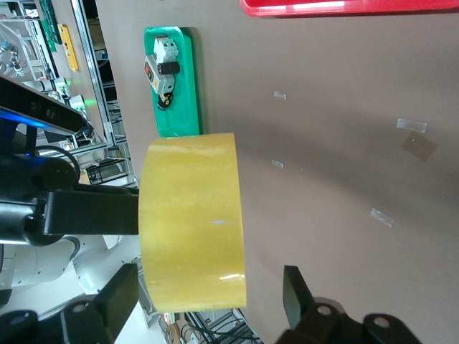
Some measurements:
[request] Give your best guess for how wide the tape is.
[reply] 5.7 cm.
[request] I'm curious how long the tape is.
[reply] 10.9 cm.
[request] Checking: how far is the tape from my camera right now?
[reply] 15.2 cm.
